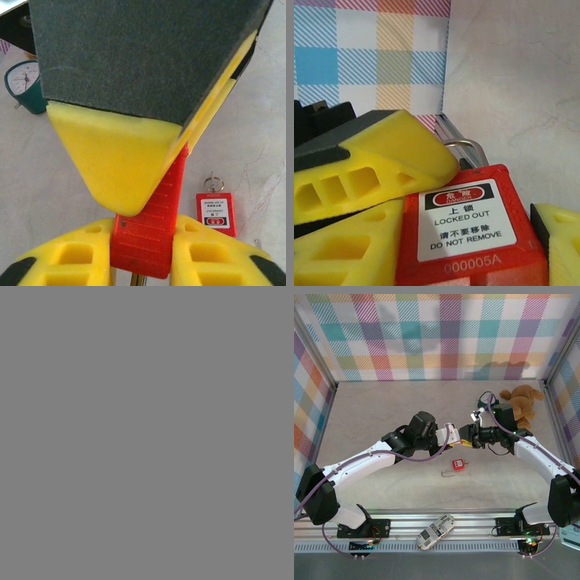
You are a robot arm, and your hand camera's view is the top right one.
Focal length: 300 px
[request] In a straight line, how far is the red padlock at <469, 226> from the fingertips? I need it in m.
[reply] Around 0.009 m
